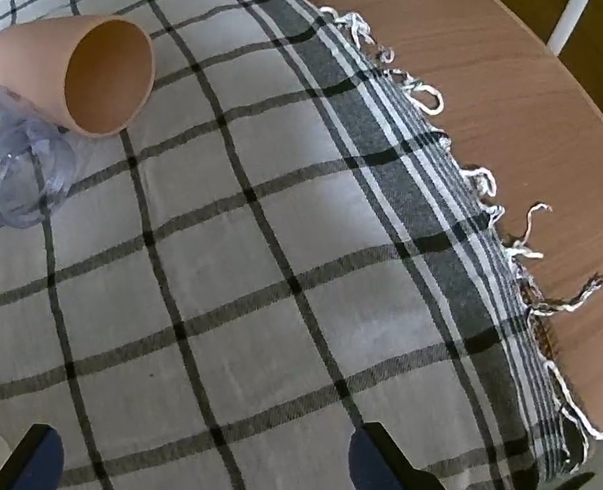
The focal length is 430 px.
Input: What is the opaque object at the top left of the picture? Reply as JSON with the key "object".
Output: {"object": "cup"}
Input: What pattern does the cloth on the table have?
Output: The cloth has a checked pattern of dark lines on a pale background.
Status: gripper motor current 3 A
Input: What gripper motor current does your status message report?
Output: The status message reports a gripper motor current of 3 A.
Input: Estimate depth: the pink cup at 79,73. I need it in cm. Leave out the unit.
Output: 23.7
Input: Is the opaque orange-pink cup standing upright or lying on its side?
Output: Lying on its side
